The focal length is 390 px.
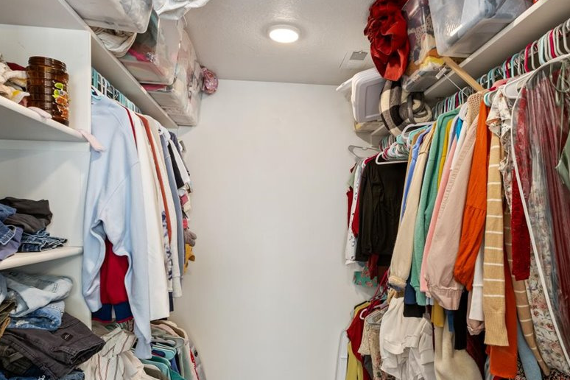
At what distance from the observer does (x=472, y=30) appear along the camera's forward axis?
1.28 metres

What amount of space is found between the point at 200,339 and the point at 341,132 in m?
1.73

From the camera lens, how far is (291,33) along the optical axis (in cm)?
204

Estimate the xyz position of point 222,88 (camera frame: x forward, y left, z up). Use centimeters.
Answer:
(275, 41, 68)

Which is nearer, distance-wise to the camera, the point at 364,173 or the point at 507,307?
the point at 507,307

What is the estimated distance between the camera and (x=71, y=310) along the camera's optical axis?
1212 millimetres

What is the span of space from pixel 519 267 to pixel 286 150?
6.34ft

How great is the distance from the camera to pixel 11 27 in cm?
125

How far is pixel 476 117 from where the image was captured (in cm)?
126

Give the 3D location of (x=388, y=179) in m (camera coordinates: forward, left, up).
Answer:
(2.25, -0.62, 0.06)

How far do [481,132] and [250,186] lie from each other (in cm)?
176

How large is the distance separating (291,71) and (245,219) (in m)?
1.03

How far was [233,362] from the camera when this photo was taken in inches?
103

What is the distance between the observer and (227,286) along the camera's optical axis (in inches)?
104

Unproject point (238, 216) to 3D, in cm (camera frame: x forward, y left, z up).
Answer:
(271, 30, -19)

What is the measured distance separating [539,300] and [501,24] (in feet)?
2.97

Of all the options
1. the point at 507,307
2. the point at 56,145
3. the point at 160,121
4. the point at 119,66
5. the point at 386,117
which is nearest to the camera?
the point at 507,307

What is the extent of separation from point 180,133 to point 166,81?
0.92 meters

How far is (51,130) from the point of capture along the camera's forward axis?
1.14 m

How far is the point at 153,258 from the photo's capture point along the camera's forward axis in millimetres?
1250

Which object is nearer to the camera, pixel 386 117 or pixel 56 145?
pixel 56 145

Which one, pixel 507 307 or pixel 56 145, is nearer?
pixel 507 307

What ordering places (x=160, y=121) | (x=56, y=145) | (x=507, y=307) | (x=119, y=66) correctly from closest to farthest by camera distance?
(x=507, y=307)
(x=56, y=145)
(x=119, y=66)
(x=160, y=121)
